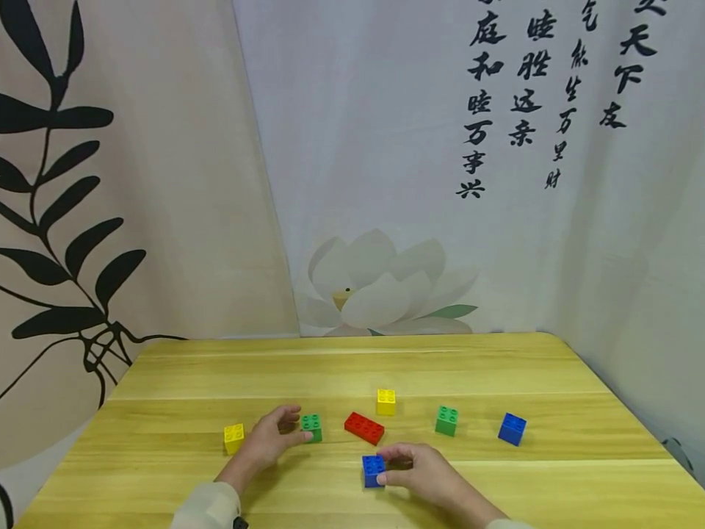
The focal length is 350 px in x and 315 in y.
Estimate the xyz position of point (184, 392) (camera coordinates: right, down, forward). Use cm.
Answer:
(-33.9, 28.6, 67.8)

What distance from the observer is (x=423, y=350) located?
2.661 ft

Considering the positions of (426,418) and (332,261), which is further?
(332,261)

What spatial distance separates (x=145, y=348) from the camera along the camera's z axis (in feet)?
2.608

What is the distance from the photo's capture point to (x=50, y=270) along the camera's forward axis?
538mm

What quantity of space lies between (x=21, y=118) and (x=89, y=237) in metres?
0.229

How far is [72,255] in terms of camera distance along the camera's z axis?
1.956 feet

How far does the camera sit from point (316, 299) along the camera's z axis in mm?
789

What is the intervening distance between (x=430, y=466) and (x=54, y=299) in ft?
2.095

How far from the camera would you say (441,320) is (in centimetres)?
85.5

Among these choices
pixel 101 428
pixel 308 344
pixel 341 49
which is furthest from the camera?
pixel 308 344

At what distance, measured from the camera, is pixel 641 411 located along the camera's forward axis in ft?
2.201

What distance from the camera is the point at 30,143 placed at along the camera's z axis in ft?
1.672

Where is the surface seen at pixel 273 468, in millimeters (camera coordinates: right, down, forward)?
(-125, 357, 544)

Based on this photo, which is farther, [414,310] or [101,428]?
[414,310]

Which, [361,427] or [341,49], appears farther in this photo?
[361,427]

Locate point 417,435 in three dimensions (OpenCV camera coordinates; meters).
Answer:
(0.109, 0.324, 0.614)

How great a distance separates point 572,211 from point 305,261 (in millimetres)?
530

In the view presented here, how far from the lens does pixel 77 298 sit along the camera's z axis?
585 millimetres

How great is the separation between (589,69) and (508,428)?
64.9 centimetres

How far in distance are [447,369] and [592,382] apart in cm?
27.8

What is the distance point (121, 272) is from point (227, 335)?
0.932ft

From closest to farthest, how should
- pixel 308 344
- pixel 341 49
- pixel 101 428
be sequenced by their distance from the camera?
pixel 341 49 < pixel 101 428 < pixel 308 344
